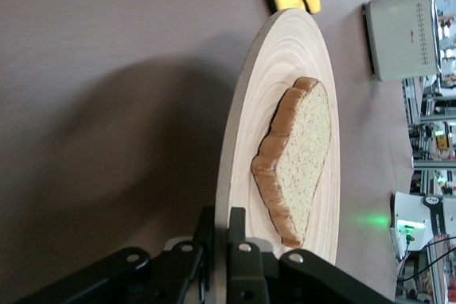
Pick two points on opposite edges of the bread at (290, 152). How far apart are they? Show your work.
Actual span ≈ 12.9 cm
Edges: (272, 223), (310, 77)
Span in the image = sqrt((310 - 272)^2 + (223 - 77)^2) = 151 px
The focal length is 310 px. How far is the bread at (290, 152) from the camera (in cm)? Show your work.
Depth = focal length * actual span / span in the image = 310 * 12.9 / 151 = 26.5 cm
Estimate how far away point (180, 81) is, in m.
0.27
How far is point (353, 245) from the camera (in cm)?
64.9
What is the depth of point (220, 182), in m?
0.14
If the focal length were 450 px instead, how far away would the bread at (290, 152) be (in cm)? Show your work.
Depth = focal length * actual span / span in the image = 450 * 12.9 / 151 = 38.4 cm
